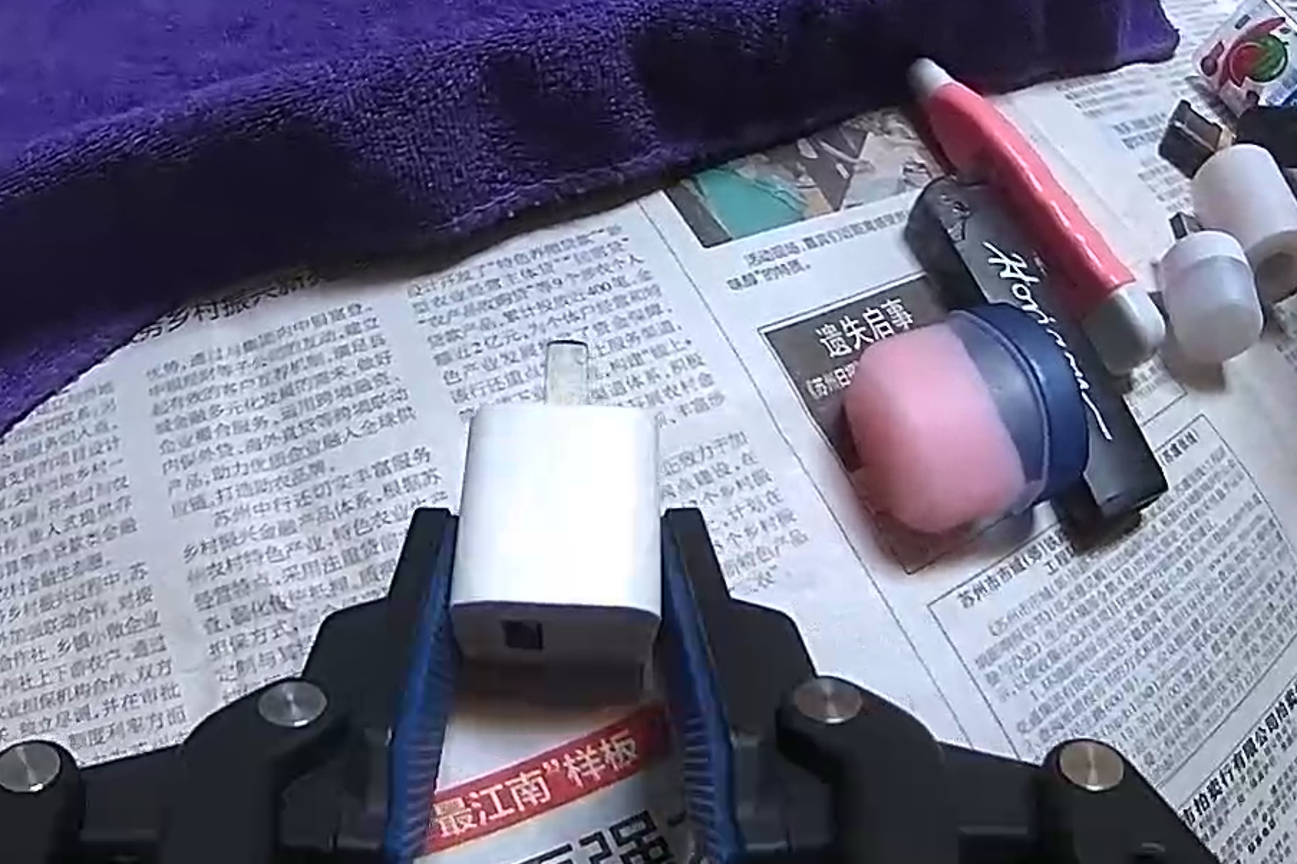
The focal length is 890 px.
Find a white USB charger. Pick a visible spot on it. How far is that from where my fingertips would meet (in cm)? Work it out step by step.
Where the fingertips would meet: pixel (552, 543), depth ≈ 13.1 cm
White USB charger: pixel (555, 508), depth ≈ 10.5 cm
Ahead = object depth - fingertip depth = 10.5 - 13.1 = -2.6 cm
Right of the fingertips ≈ 0.0 cm
Down from the fingertips ≈ -1.1 cm
Straight-line distance = sqrt(ahead^2 + right^2 + down^2) = sqrt((-2.6)^2 + 0.0^2 + (-1.1)^2) = 2.8 cm
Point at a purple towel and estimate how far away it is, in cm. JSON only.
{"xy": [730, 29], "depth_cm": 16.2}
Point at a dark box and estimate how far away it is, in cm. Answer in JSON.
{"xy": [963, 230], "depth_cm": 16.3}
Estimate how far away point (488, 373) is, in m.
0.148
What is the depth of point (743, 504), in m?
0.137
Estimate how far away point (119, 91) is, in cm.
18.3
